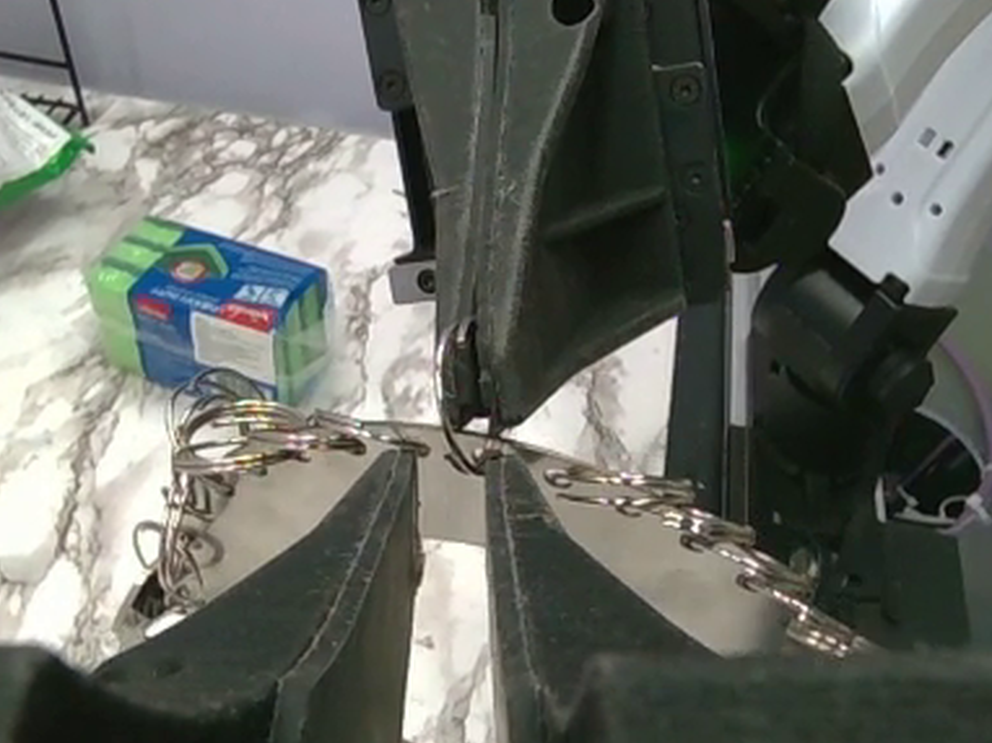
**To centre the blue-green sponge packet near (x=188, y=302) in the photo, should the camera be panned left or right?**
left

**Would a gripper entering from the left border of the photo reach the blue-green sponge packet near (x=188, y=302) sooner than one entering from the right border?**
yes

